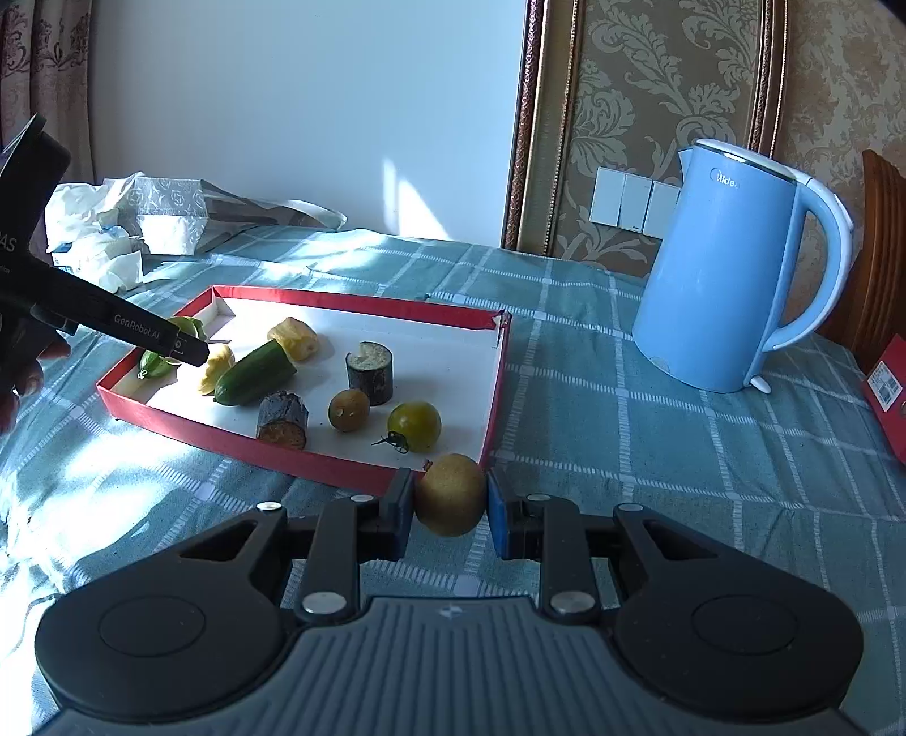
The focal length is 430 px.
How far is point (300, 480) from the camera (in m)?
0.259
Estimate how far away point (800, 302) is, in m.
0.576
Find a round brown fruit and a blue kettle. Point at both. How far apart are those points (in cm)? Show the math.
Round brown fruit: at (452, 491), depth ≈ 12.6 cm
Blue kettle: at (731, 266), depth ≈ 31.2 cm
Offset across the image ≈ 28.7 cm
Depth offset = 31.2 − 12.6 = 18.6 cm
Total distance = √(offset across the image² + depth offset²) = √(28.7² + 18.6²) = 34.2 cm
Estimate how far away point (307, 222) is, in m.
0.773
